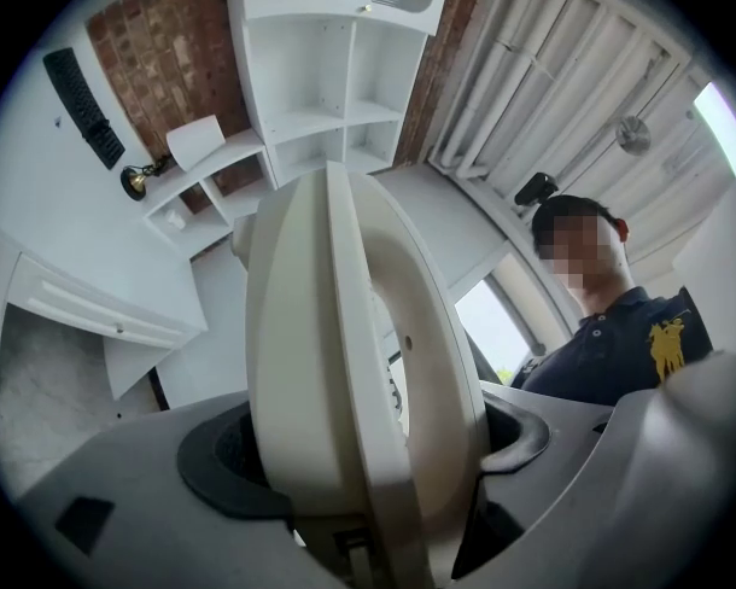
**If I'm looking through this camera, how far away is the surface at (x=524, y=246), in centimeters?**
125 centimetres

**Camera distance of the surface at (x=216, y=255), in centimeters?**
103 centimetres

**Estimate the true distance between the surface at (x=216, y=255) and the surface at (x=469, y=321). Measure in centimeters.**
199 centimetres

